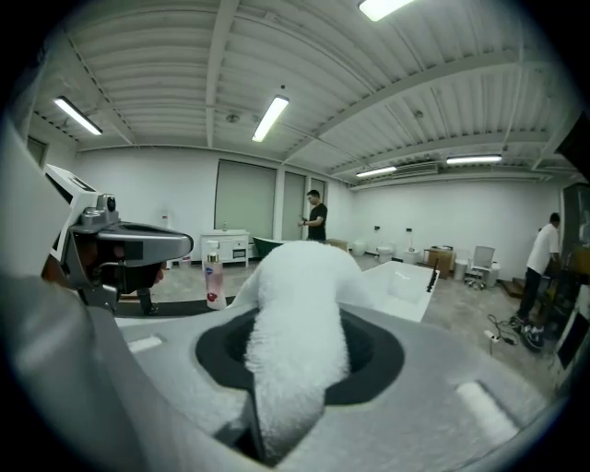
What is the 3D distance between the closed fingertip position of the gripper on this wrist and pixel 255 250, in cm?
374.5

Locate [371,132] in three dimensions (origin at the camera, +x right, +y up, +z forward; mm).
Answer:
(1430, 1943, 2199)

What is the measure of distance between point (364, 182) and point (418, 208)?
215.7cm

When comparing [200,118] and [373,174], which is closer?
[200,118]

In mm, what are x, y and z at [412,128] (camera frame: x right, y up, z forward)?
(2067, 1880, 1760)

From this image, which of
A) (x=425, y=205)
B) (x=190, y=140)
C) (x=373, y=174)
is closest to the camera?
(x=190, y=140)

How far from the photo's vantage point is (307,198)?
14.559 feet

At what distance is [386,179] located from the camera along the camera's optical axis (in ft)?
13.088

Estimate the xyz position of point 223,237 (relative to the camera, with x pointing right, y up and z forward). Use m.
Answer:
(-1.583, -0.105, 2.779)

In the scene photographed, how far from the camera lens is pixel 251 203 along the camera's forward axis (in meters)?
3.611

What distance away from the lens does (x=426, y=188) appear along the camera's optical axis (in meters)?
3.187

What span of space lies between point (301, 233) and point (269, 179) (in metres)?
1.984

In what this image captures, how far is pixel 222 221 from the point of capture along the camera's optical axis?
3.256m

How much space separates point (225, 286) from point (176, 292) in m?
0.781

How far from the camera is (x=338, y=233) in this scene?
5.283 metres

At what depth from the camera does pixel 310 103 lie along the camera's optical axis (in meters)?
1.677

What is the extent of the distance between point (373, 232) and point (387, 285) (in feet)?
11.550

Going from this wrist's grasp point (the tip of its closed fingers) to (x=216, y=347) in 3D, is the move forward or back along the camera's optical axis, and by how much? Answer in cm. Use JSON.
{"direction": "back", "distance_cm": 4.4}

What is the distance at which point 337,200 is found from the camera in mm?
5106

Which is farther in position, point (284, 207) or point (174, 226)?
point (284, 207)

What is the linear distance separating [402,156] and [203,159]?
15.153 feet

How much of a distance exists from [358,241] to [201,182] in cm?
535.6

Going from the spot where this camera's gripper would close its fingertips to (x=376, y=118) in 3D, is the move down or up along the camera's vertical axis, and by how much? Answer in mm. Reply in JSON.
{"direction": "up", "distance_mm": 1964}

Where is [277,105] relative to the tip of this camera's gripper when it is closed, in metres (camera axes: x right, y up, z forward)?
(-0.246, 1.647, 1.293)

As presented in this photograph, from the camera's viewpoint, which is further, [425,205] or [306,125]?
[425,205]

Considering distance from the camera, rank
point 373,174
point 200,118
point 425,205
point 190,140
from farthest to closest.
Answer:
point 373,174, point 425,205, point 190,140, point 200,118

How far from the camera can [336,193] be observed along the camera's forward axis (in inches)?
198.91
